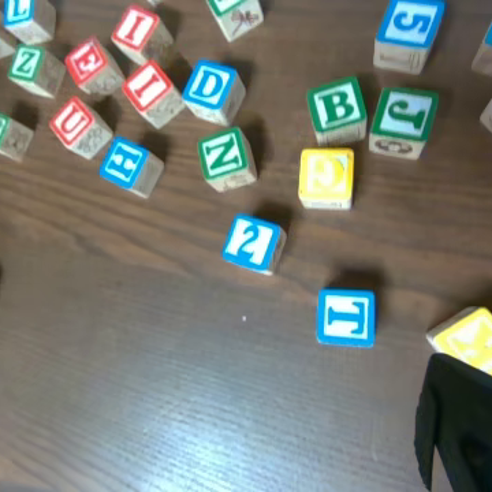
Suppose the blue-faced cube at column 346, row 306 stays put and the gripper edges right from the camera's view. Does the gap between them shrink?
1: no
2: yes
Answer: 2
Which way would a fan aimed from the yellow cube at column 325, row 163 at the blue-edged cube at column 130, row 168 push the air, left or right as seen by the camera?
1: right
2: left
Answer: 2
If you rotated this photo by 180 degrees, would the blue-faced cube at column 346, row 306 be the lower of the two, compared with the blue-edged cube at column 130, row 168?
1: yes
2: no
Answer: 2
To push the blue-faced cube at column 346, row 306 off the nearer of the photo's left and right edges, which side of it do I poke, left or right?
1: left
2: right
Answer: 1
If the picture were reflected across its vertical centre line, is the yellow cube at column 325, row 163 then to the right or left of the blue-edged cube at column 130, row 168?
1: right
2: left
Answer: 2
